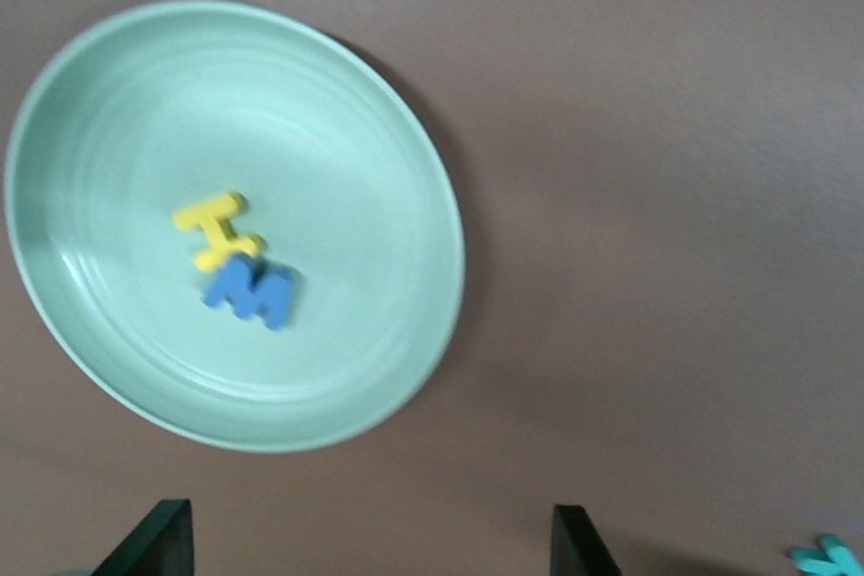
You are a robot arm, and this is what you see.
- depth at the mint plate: 256 mm
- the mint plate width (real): 198 mm
